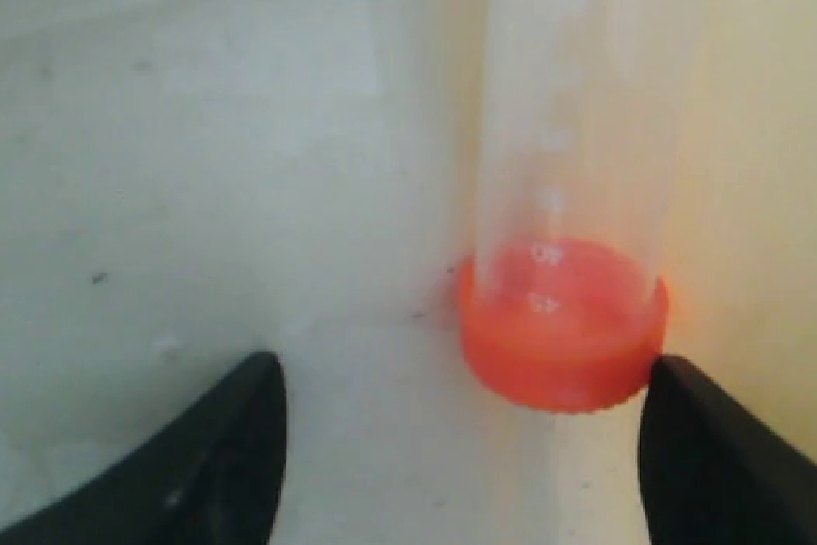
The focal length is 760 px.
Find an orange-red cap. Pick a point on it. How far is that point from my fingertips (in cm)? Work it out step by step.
Where the fingertips would meet: pixel (465, 413), depth ≈ 12.0 cm
Orange-red cap: pixel (573, 356), depth ≈ 11.6 cm
Forward = object depth - fingertip depth = 11.6 - 12.0 = -0.4 cm
Right of the fingertips ≈ 1.6 cm
Down from the fingertips ≈ -1.0 cm
Straight-line distance = √(forward² + right² + down²) = √((-0.4)² + 1.6² + (-1.0)²) = 1.9 cm
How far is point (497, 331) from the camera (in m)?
0.12
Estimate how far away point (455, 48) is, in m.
0.12
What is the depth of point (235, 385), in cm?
10.3
